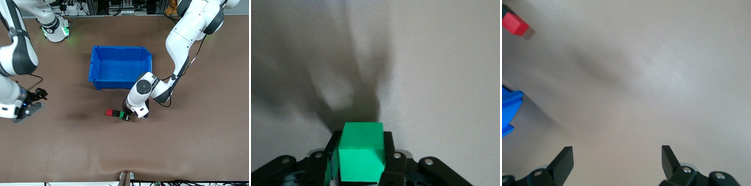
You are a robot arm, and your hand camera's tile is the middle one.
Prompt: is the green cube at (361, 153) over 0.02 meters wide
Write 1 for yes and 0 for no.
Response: 1

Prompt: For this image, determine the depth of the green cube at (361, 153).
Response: 0.129 meters

